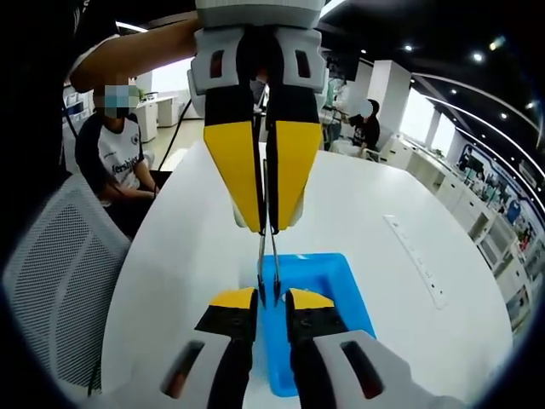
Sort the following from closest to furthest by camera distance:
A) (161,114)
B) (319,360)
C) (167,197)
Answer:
(319,360)
(167,197)
(161,114)

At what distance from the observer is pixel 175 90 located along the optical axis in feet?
10.518

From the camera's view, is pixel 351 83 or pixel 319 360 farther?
pixel 351 83

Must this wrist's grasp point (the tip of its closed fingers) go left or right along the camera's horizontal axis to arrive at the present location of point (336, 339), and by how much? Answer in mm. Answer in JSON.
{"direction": "right", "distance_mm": 20}

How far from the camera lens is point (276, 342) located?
17.2 cm

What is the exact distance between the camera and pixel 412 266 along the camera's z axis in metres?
0.296

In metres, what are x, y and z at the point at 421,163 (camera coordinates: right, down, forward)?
(2.436, -0.750, 2.190)

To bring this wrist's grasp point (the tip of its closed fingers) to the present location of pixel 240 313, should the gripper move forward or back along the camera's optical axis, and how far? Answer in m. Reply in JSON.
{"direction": "back", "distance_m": 0.051}

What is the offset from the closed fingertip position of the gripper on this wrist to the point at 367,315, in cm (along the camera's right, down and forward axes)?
(10.4, 6.3, 3.6)

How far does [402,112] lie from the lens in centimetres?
309.1

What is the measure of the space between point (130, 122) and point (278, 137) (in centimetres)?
88.5

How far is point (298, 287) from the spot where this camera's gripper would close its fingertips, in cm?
12.9

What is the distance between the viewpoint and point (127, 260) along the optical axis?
8.31 inches

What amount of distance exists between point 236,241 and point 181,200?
0.538 feet

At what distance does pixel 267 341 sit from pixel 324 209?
30.9 cm

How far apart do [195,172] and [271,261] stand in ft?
1.162

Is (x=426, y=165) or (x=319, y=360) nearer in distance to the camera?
(x=319, y=360)

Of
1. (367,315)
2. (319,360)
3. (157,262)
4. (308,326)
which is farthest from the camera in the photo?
(157,262)

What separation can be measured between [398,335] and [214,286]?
0.965 feet

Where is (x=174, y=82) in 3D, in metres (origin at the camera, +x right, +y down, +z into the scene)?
(-2.430, -3.057, 3.065)

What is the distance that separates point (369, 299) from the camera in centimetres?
23.4

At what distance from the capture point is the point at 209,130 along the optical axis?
6.7 cm

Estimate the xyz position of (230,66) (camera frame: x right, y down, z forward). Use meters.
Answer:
(-0.023, -0.074, 0.070)

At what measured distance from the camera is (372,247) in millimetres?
329

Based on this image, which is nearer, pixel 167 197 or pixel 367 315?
pixel 367 315

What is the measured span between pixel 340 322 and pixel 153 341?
22.0 centimetres

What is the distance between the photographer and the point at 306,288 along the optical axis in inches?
9.43
